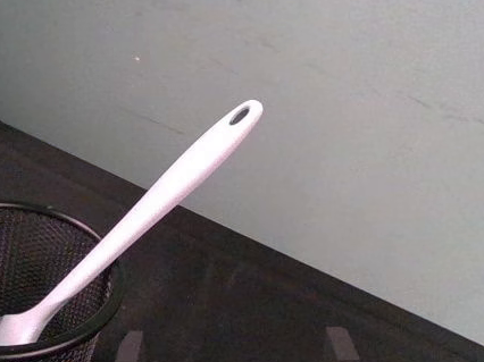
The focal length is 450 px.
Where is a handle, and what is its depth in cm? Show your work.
Pixel: (218, 143)
Edges: (44, 316), (258, 102)
Apparent size = √((258 − 44)² + (316 − 102)²) = 303 px
Actual size ≈ 13.0 cm
Depth = focal length × actual size / apparent size = 450 × 13.0 / 303 = 19.3 cm
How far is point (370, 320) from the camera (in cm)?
37.8
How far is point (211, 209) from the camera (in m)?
0.793
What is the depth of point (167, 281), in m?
0.347
